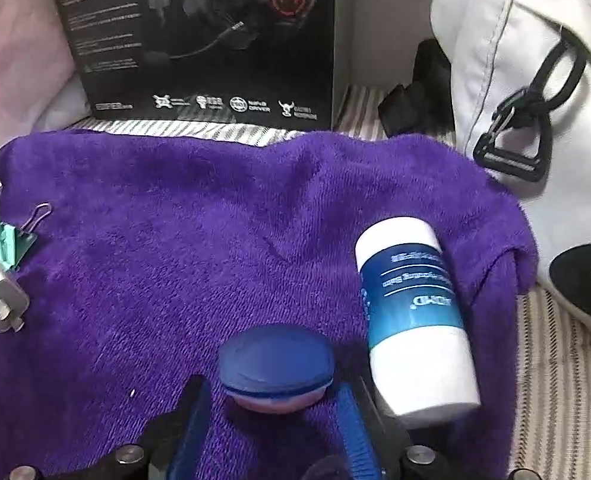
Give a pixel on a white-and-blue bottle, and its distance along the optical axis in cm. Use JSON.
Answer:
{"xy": [410, 321], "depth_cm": 11.1}

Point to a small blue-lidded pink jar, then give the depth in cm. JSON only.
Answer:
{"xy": [277, 372], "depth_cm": 10.2}

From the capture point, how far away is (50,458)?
106 millimetres

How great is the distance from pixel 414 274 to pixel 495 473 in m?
0.07

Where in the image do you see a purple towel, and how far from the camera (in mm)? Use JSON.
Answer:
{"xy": [207, 244], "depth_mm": 176}

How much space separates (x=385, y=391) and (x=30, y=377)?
156 millimetres

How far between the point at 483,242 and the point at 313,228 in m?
0.08

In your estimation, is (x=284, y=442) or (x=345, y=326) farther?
(x=345, y=326)

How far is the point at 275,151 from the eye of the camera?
172mm

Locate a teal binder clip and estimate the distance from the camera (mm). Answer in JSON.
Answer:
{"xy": [6, 239], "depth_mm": 169}

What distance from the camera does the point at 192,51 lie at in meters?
0.22

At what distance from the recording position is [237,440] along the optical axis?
0.12 m

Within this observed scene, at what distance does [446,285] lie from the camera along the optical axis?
0.405 feet

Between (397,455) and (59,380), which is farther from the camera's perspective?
(59,380)

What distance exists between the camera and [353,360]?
5.34 inches

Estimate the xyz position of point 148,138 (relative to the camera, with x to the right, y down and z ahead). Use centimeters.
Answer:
(-8.0, -5.9, 18.6)

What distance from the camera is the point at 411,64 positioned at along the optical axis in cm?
27.2

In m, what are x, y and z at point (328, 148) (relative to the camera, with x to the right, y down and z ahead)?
(0.016, -0.044, 0.170)

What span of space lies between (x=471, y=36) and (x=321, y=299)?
0.14 metres

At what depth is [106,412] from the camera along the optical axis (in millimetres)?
122

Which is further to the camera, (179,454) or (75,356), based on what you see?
(75,356)
